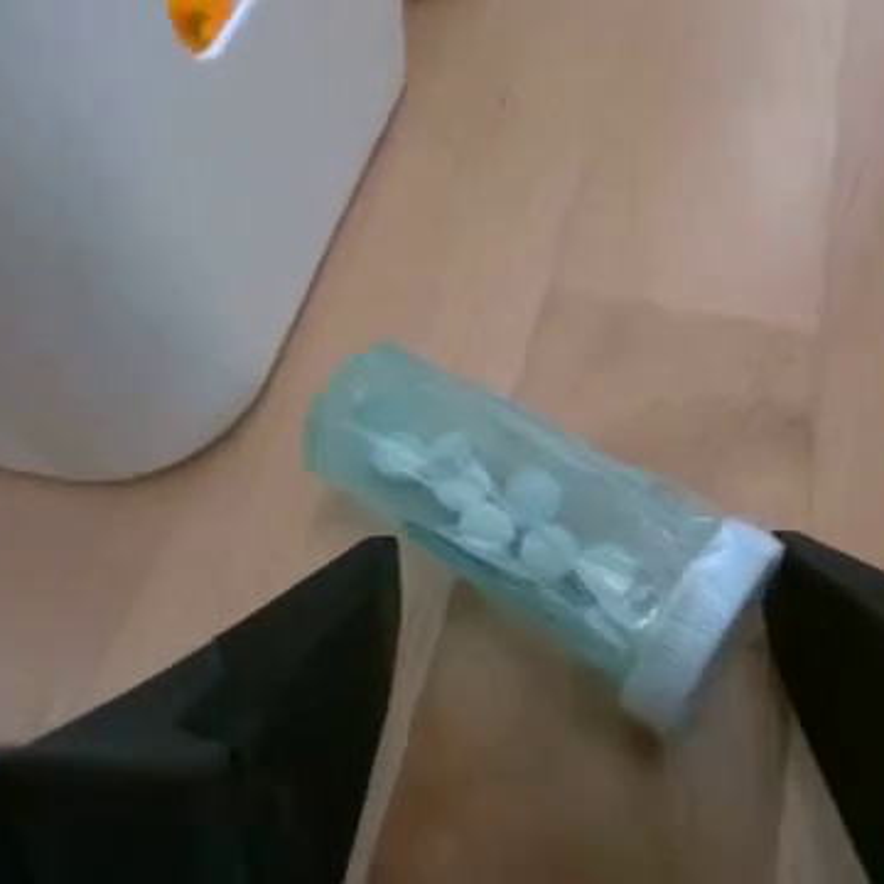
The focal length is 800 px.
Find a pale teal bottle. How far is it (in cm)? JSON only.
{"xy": [588, 543], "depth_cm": 9.8}
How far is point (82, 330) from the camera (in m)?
0.098
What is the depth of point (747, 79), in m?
0.170
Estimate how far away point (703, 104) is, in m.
0.167
